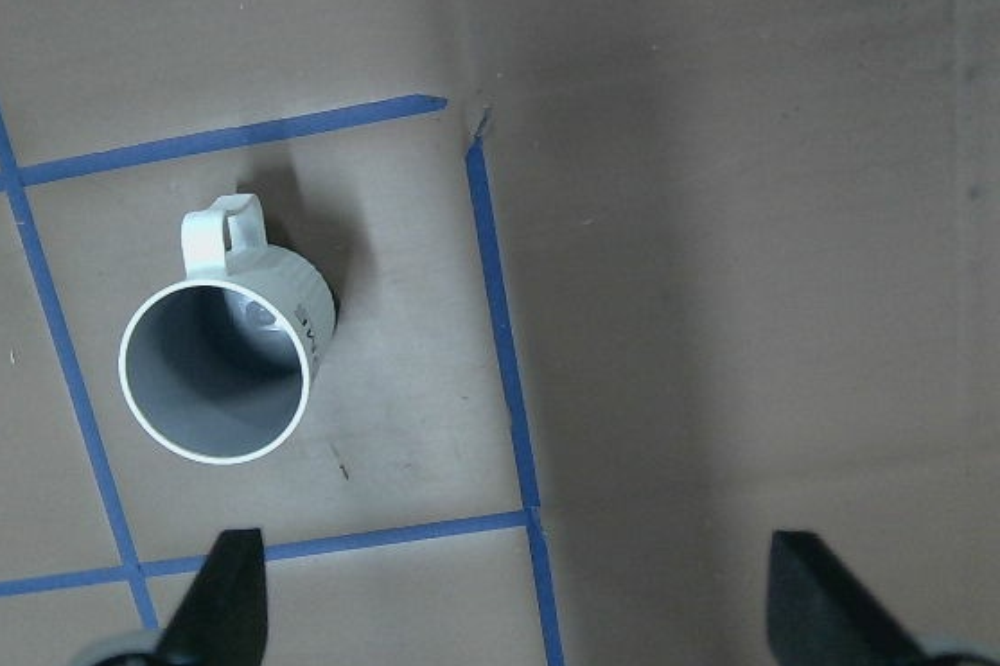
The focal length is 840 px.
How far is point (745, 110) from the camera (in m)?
0.413
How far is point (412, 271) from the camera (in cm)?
44.2
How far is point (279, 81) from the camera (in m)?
0.417
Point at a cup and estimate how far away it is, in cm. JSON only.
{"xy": [219, 354], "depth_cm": 44.6}
